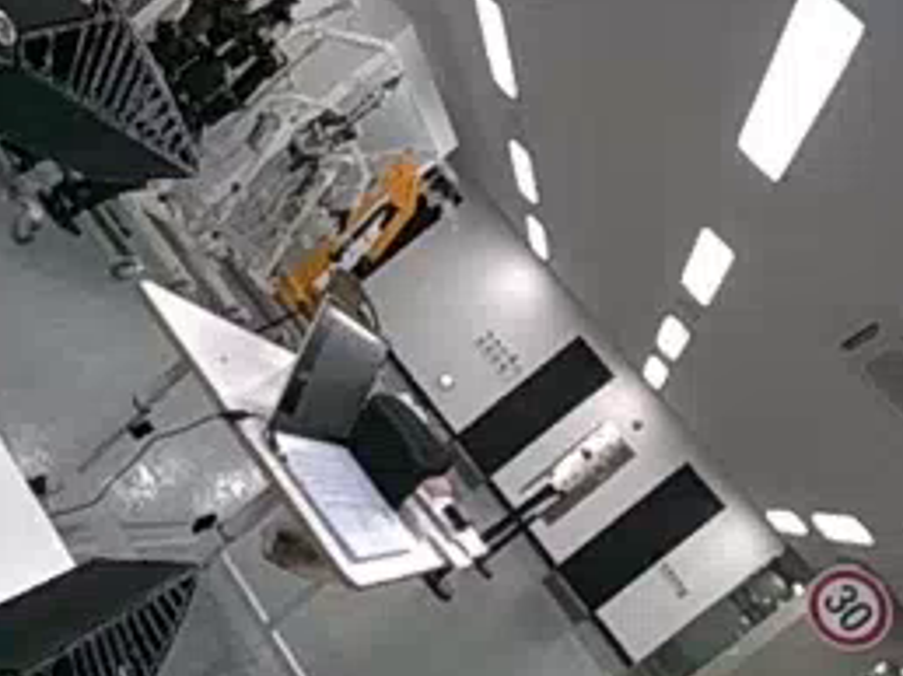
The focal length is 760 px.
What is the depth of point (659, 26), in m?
3.632
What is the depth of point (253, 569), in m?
2.538
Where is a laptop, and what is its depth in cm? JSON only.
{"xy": [344, 352], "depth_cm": 131.2}
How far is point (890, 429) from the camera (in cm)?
452.2
